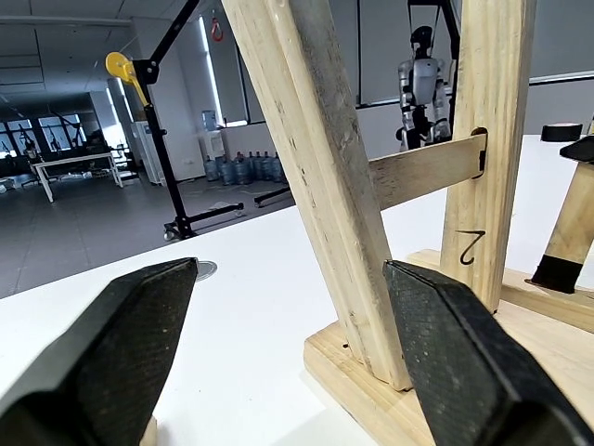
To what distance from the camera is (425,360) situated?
0.070 metres

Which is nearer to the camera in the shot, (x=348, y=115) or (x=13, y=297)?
(x=348, y=115)

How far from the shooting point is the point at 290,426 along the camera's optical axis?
6.63 inches

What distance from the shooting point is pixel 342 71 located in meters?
0.108

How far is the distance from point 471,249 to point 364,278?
116mm

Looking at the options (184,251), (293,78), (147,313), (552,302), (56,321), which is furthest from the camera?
(184,251)

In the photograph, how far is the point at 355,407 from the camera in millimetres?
164

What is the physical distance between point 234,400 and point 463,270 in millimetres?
184

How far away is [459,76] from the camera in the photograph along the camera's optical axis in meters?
0.183

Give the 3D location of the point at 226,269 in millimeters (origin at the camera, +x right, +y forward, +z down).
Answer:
(-90, 359, 34)

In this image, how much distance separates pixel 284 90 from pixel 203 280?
0.277 metres

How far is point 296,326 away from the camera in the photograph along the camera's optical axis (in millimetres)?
247

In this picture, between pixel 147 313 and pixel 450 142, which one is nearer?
pixel 147 313

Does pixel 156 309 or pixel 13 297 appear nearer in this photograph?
pixel 156 309

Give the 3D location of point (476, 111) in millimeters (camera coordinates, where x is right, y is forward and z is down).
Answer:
(114, 179, -84)

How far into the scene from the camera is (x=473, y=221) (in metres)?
0.192

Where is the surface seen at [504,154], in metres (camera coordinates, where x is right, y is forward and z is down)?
(0.127, 0.173, -0.054)

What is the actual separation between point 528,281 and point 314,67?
240 millimetres

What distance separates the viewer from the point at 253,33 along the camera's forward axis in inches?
4.22

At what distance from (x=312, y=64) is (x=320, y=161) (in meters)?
0.033

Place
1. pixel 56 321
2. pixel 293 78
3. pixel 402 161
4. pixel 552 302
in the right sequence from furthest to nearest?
pixel 56 321, pixel 552 302, pixel 402 161, pixel 293 78

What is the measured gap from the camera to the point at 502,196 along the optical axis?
0.585ft

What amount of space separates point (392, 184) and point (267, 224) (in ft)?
1.231
